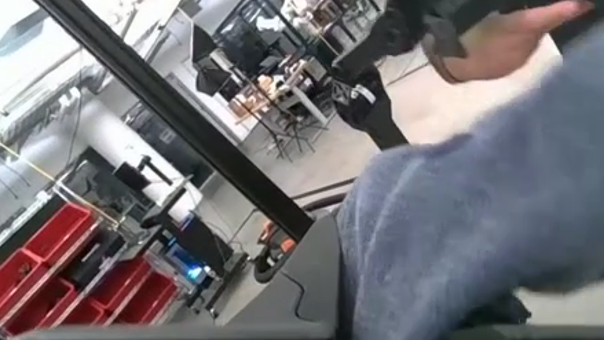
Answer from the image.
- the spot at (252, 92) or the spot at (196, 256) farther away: The spot at (252, 92)
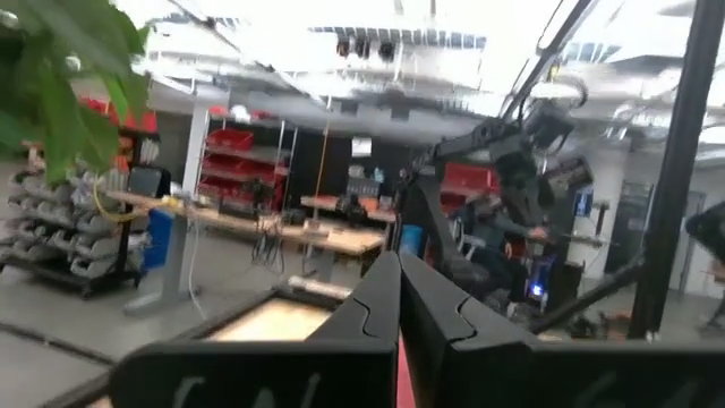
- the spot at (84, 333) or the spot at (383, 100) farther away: The spot at (383, 100)
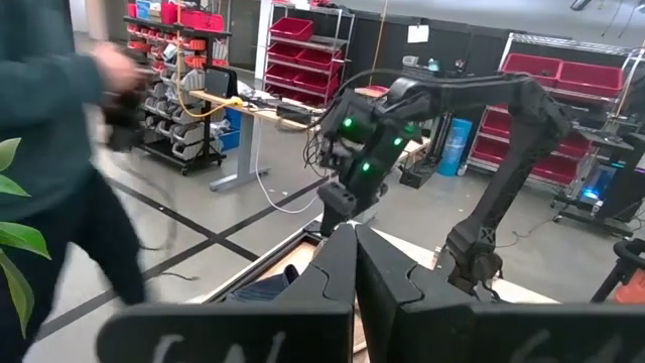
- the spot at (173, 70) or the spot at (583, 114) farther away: The spot at (583, 114)
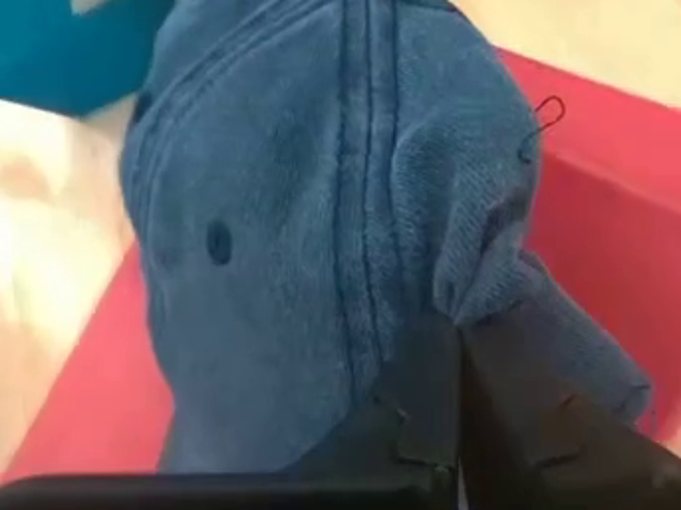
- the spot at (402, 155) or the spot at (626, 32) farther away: The spot at (626, 32)
